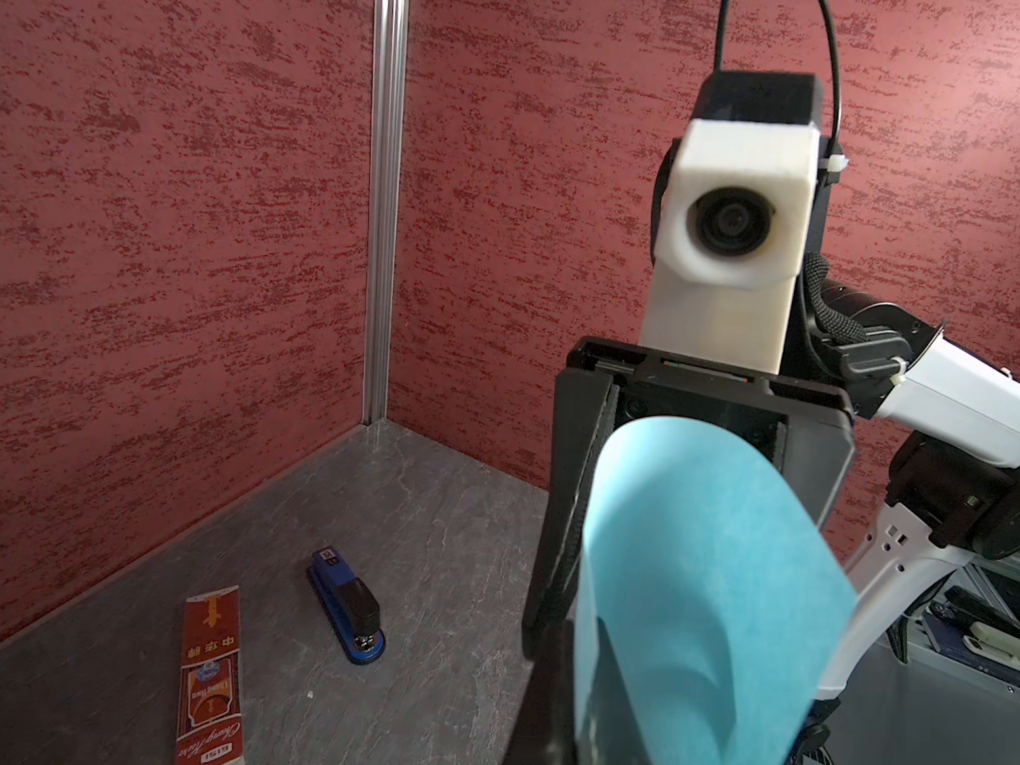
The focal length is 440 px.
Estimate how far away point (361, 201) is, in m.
0.740
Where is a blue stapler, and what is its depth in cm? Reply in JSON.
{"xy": [349, 602], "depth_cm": 51.1}
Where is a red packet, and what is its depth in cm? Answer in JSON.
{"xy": [209, 706], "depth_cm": 42.6}
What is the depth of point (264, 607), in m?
0.535
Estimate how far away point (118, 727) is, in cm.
40.8
